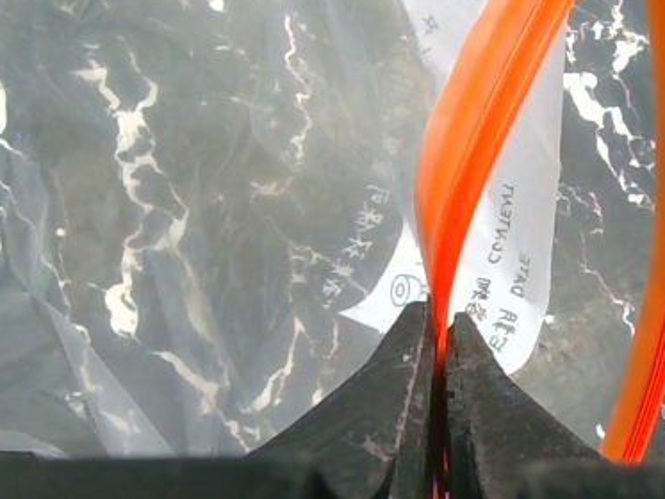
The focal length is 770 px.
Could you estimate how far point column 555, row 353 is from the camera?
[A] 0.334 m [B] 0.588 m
[A]
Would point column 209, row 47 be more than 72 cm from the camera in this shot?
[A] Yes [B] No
[B]
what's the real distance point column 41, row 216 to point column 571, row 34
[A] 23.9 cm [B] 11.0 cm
[A]
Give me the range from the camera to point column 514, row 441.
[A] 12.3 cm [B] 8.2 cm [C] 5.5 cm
[B]
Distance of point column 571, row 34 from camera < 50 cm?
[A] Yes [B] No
[A]
